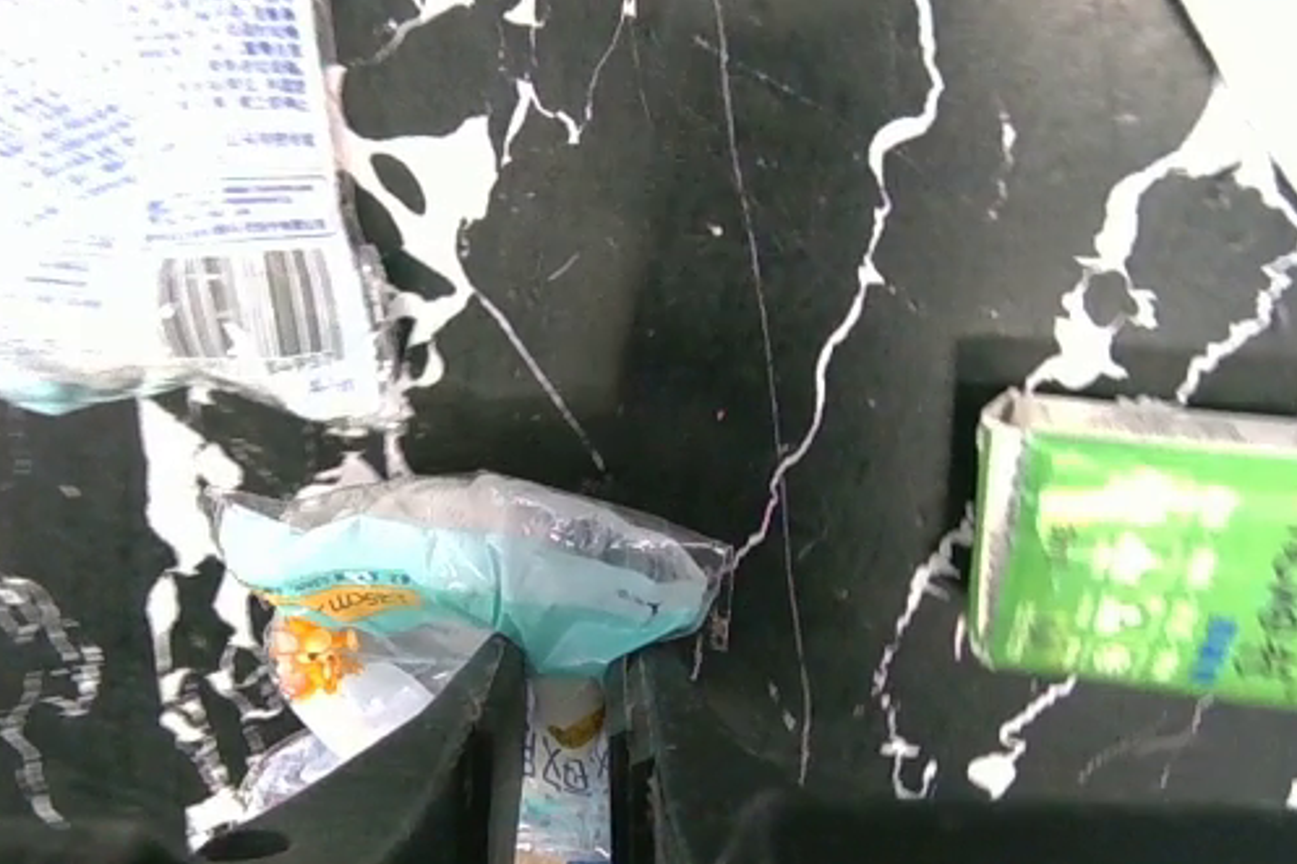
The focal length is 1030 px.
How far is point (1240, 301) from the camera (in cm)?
12.5
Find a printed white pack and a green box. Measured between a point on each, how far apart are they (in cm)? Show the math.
Printed white pack: at (76, 84), depth ≈ 13.0 cm
Green box: at (1165, 546), depth ≈ 11.9 cm
Offset across the image ≈ 14.5 cm
Depth offset = 13.0 − 11.9 = 1.1 cm
Distance = √(offset across the image² + depth offset²) = √(14.5² + 1.1²) = 14.5 cm
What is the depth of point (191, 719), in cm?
19.7
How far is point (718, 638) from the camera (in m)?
0.163
